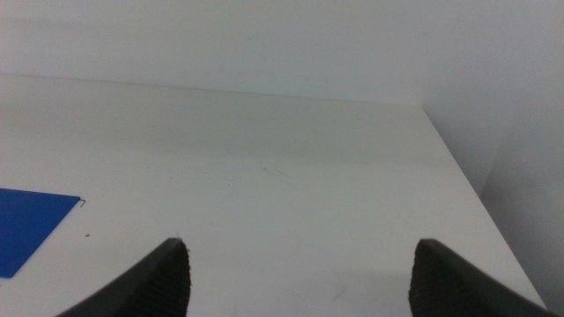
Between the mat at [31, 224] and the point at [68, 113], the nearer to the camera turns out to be the mat at [31, 224].
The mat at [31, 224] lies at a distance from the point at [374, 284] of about 29.9 centimeters.
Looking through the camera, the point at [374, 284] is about 31.9 centimeters away.
